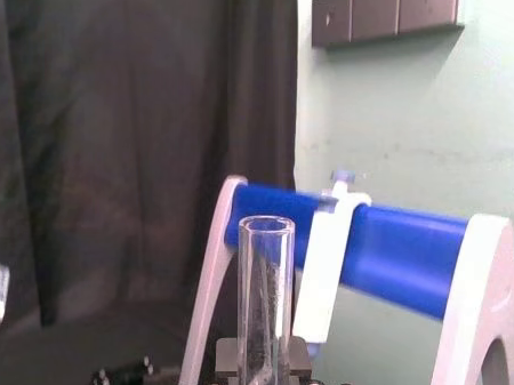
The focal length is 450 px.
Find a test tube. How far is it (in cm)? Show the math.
Location: (271, 240)
Edges: (237, 329), (289, 330)
Apparent size = sqrt((289 - 237)^2 + (330 - 329)^2) = 52 px
Real size: about 1.6 cm
Distance from the camera = focal length * real size / apparent size = 450 * 1.6 / 52 = 13.8 cm
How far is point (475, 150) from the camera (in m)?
0.67
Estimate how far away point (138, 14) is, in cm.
73.9
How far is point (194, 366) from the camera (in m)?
0.52
